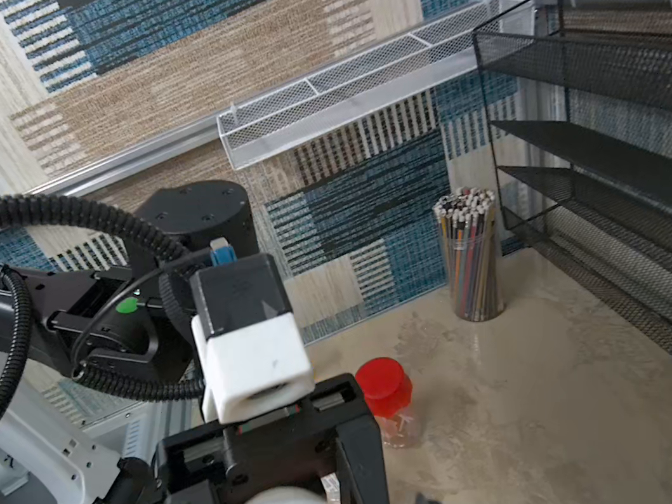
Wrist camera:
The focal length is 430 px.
Point column 9, row 64 has a depth from the camera of 21.9 in.
In this image, the depth of the red-capped jar at column 388, row 399 is roughly 20.1 in.
The distance of the red-capped jar at column 388, row 399 from point column 492, row 108 is about 20.0 in.
A string stretched from point column 377, row 456 to point column 2, row 53 would measure 26.3 in.
